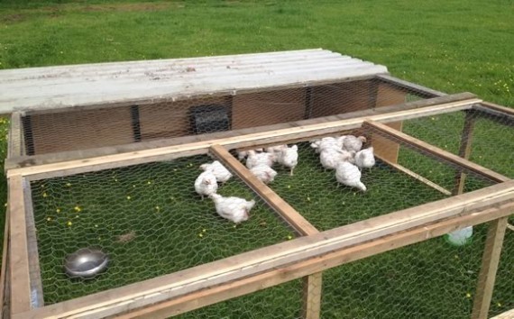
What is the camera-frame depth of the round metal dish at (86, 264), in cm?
227.9
